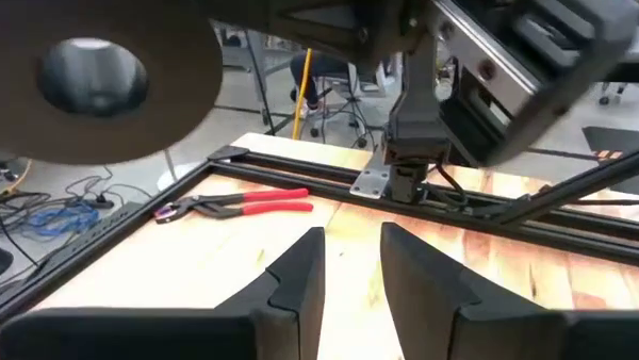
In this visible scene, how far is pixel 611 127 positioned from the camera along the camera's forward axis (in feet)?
8.001

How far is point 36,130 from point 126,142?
0.075 ft

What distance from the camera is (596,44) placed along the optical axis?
88mm

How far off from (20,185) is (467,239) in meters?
2.634

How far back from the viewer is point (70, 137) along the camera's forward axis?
0.337 feet

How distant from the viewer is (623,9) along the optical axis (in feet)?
0.279

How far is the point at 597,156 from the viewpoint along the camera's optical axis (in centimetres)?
209.4

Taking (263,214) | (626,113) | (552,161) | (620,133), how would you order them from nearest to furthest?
(263,214) < (552,161) < (620,133) < (626,113)

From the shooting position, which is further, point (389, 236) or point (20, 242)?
point (20, 242)

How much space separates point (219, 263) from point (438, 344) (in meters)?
0.448

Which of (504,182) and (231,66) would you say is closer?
(504,182)

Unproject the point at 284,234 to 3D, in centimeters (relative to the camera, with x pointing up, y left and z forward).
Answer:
(-8.3, 5.2, 52.3)

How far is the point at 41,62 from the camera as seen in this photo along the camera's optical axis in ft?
0.292

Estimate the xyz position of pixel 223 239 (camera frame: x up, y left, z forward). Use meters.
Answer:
(-0.090, 0.146, 0.522)

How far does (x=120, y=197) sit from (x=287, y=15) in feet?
7.246

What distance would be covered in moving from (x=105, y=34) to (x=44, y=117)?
30mm

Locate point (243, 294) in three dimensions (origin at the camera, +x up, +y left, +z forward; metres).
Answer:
(-0.021, 0.014, 0.063)

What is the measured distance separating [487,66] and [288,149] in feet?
2.161

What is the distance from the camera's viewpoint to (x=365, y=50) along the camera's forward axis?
12.5 centimetres

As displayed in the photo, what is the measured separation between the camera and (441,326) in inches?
2.59

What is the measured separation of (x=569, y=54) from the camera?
3.64 inches

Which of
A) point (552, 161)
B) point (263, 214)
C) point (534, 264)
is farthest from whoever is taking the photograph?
point (552, 161)

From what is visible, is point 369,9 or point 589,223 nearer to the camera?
point 369,9
